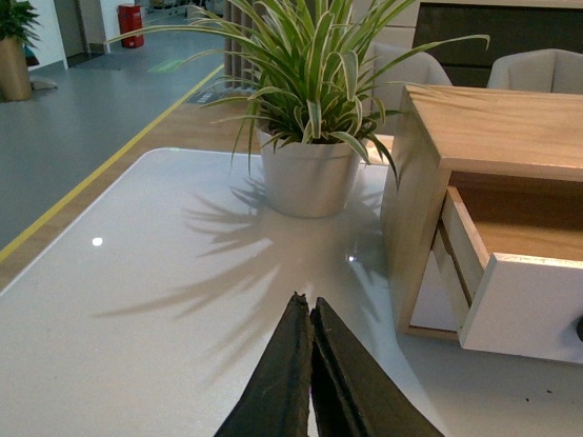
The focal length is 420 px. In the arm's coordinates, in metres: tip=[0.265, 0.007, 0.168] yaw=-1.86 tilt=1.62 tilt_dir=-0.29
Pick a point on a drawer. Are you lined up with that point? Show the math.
Drawer: at (533, 304)
Spot straight below the gripper: below the picture
Gap right in the picture ≈ 0.160 m
Gap up in the picture ≈ 0.128 m
Picture right, in the arm's axes = (cos(yaw), sin(yaw)) = (cos(-1.86), sin(-1.86)) = (-0.285, -0.958)
Picture up, in the arm's axes = (-sin(yaw), cos(yaw)) = (0.958, -0.285)
Move = gap right × picture right + gap up × picture up = 0.160 × (-0.285, -0.958) + 0.128 × (0.958, -0.285) = (0.077, -0.190) m
Target = tip + move = (0.265, 0.007) + (0.077, -0.190) = (0.342, -0.183) m
Length of the move = √(0.077² + (-0.190)²) = 0.205 m
Lined up (within 0.02 m)? 0.205 ≥ 0.02, so no
